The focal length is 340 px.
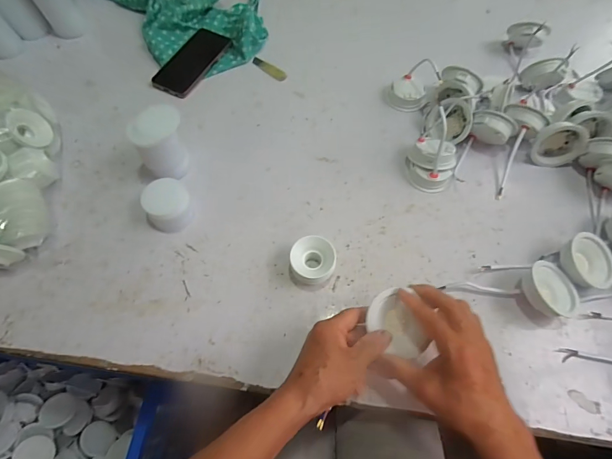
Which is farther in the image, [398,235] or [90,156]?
[90,156]

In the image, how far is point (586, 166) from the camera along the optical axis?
522mm

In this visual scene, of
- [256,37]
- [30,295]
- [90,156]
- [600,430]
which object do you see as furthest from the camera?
[256,37]

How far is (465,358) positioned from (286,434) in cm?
17.3

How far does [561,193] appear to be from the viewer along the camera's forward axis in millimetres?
518

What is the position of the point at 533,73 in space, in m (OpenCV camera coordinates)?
(0.394, -0.269, 0.588)

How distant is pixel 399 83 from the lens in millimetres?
599

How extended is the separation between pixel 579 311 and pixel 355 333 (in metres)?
0.299

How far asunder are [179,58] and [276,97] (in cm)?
20.6

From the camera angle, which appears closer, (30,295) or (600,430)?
(600,430)

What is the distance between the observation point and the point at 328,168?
54.6 centimetres

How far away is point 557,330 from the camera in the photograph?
42.1 centimetres

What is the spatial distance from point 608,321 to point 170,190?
23.69 inches

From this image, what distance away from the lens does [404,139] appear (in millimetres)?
562

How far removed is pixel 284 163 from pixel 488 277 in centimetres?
34.0

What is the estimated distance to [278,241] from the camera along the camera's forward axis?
1.607 feet

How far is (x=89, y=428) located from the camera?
2.570ft

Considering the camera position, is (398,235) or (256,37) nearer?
(398,235)

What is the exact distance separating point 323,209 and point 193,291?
0.704ft

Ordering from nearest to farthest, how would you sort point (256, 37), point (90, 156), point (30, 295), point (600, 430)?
point (600, 430)
point (30, 295)
point (90, 156)
point (256, 37)

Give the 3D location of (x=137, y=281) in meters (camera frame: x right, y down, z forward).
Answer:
(-0.225, 0.069, 0.463)

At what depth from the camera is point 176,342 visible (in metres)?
0.428

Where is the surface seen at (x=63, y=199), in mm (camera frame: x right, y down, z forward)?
(-364, -44, 522)
